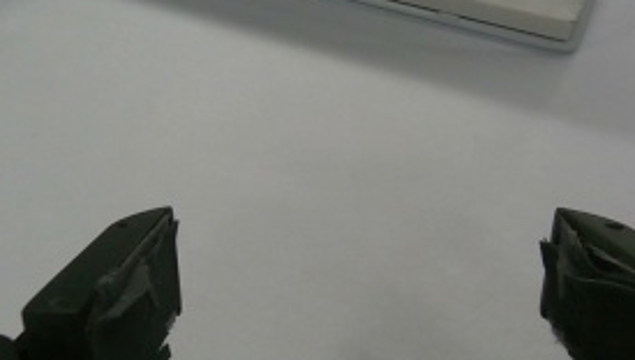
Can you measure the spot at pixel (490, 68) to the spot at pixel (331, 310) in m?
0.135 meters

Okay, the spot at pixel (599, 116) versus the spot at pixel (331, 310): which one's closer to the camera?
The spot at pixel (331, 310)

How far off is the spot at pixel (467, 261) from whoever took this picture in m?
0.167 meters

